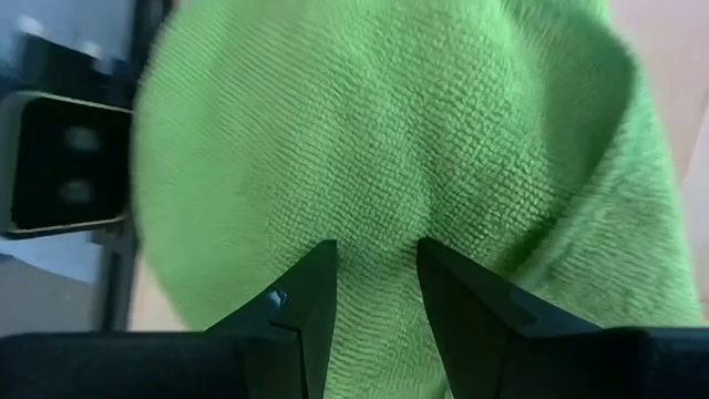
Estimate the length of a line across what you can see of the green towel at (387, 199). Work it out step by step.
Physical size ~ 16.2 cm
Endpoints: (133, 199), (677, 199)
Apparent size = 677 - 133 = 544 px
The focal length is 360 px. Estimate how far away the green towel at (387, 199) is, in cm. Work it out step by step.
Distance from the camera = focal length * physical size / apparent size = 360 * 16.2 / 544 = 10.7 cm
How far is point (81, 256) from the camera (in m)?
0.16
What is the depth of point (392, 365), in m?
0.11
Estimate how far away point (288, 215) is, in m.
0.11
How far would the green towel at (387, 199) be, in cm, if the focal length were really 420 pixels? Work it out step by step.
Distance from the camera = focal length * physical size / apparent size = 420 * 16.2 / 544 = 12.5 cm
